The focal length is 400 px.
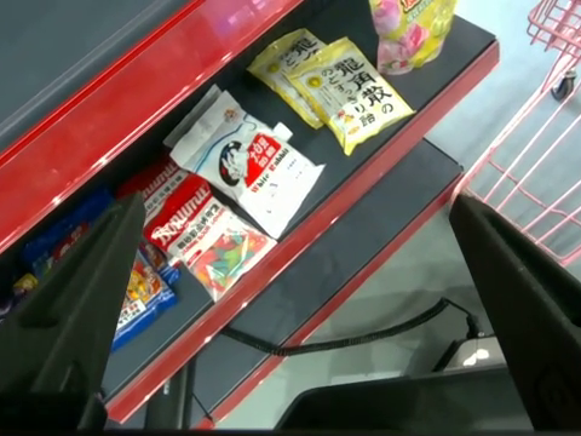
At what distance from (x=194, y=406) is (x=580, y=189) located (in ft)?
3.617

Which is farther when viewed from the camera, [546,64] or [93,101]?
[546,64]

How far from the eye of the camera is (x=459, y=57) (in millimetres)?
675

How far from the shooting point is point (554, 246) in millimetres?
1005

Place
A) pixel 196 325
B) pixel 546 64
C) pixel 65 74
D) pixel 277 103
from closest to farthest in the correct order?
1. pixel 65 74
2. pixel 196 325
3. pixel 277 103
4. pixel 546 64

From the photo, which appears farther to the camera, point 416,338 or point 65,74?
point 416,338

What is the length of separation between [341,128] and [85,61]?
46.0 cm

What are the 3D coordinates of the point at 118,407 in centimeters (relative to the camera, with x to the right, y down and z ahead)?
(-25.2, 27.8, 55.9)

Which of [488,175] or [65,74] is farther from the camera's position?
[488,175]

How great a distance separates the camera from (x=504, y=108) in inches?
45.08

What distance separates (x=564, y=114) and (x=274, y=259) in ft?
3.235

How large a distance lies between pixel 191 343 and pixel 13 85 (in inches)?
17.83

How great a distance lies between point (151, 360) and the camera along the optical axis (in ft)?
1.848

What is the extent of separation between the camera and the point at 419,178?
1.011 m

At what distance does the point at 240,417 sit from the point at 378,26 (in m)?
0.905

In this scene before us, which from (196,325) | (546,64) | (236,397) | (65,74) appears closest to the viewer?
(65,74)

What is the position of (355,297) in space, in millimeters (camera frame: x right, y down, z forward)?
(168, 210, 1040)

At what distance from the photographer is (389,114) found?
2.086ft

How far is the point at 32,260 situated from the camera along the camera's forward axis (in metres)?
0.610

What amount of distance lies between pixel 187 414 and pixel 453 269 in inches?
29.26

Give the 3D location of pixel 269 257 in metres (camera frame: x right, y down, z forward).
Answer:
(-0.032, 0.062, 0.600)

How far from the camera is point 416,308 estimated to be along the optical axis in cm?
102.4

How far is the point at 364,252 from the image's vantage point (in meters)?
0.977
